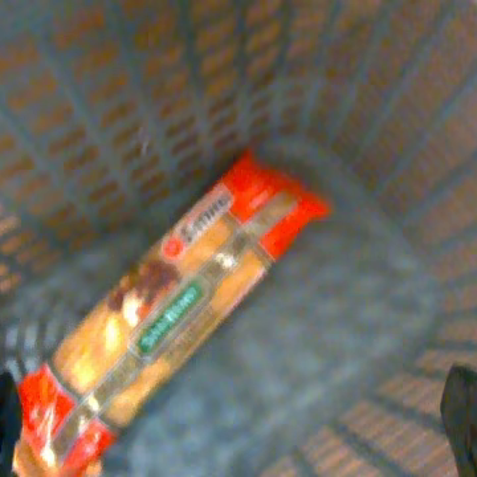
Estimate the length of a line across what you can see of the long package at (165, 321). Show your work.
True span ≈ 8.5 cm
Edge pixels: (120, 281), (195, 348)
Span in pixels = √((195 - 120)² + (348 - 281)²) = 101 px
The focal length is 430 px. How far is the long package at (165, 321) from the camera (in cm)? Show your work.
Distance = focal length × true span / span in pixels = 430 × 8.5 / 101 = 36.2 cm
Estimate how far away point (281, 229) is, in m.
0.364
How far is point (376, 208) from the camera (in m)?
0.385
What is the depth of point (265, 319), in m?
0.371
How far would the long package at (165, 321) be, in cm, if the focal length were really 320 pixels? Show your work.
Distance = focal length × true span / span in pixels = 320 × 8.5 / 101 = 26.9 cm
